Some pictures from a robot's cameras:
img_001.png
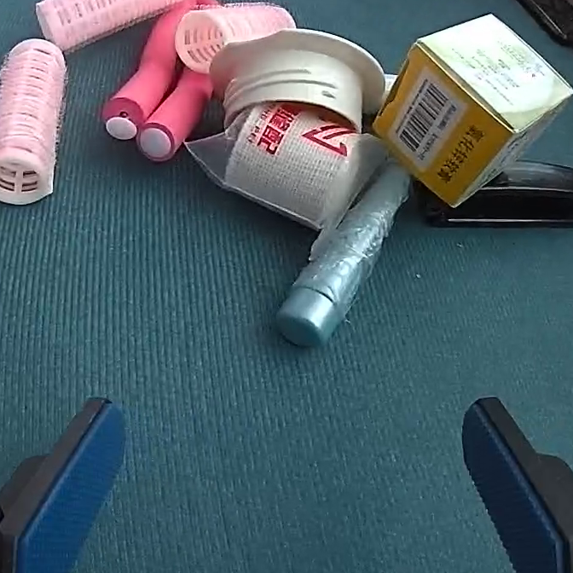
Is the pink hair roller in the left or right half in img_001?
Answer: Left.
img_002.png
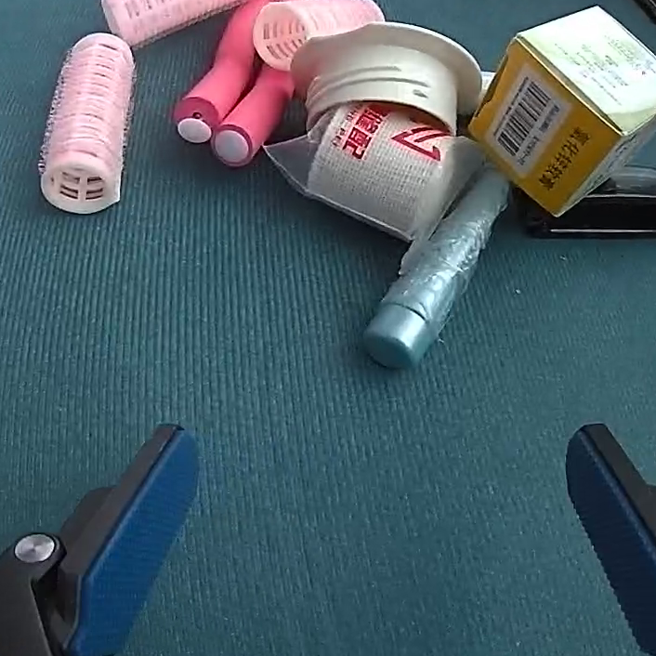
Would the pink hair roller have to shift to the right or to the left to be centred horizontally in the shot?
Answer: Right.
